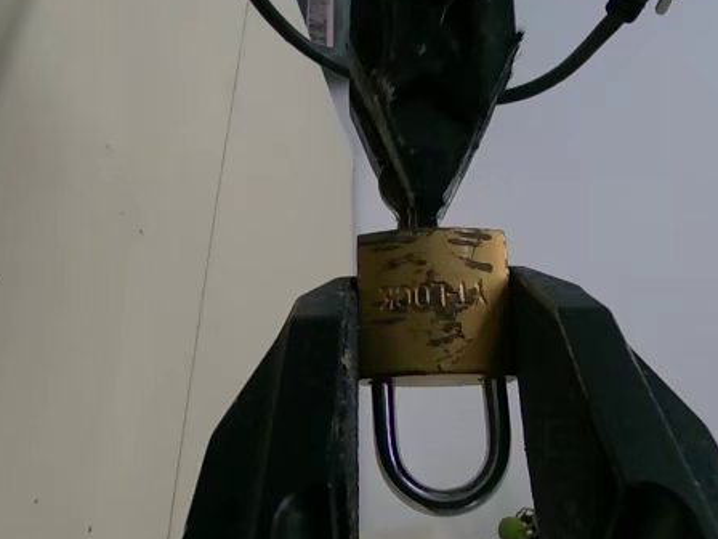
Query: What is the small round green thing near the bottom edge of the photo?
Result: It looks like part of a plant or a small fruit, but it is too cut off to be certain.
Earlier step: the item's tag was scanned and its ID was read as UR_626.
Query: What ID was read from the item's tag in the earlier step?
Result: The ID read from the tag was UR_626.
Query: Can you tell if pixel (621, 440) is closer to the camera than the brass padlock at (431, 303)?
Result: yes
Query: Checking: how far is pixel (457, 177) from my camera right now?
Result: approximately 10.3 cm
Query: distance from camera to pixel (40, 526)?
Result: approximately 23.0 cm
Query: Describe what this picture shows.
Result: Dark gripper fingers hold a worn, gold-coloured padlock with its shiny metal shackle pointing down, against pale surfaces with a dark cable near the top.
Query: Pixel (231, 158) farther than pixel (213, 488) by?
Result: approximately 38.5 cm
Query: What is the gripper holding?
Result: A brass padlock
